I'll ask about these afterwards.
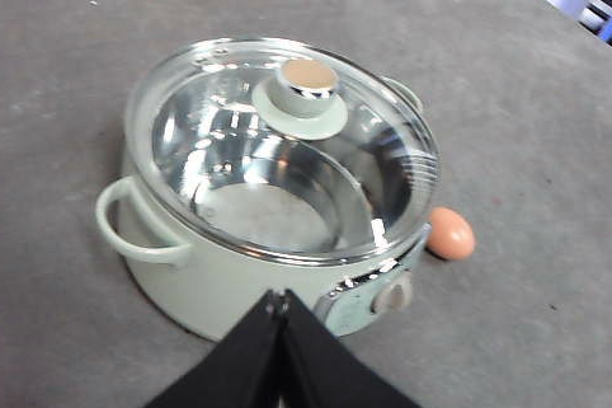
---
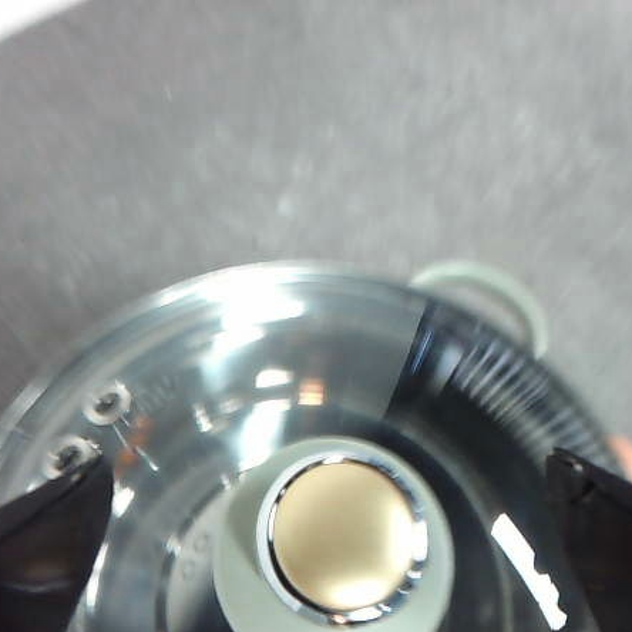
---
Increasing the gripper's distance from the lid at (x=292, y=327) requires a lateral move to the right.
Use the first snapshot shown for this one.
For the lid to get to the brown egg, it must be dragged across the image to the right.
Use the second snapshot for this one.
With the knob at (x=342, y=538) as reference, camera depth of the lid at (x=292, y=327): farther.
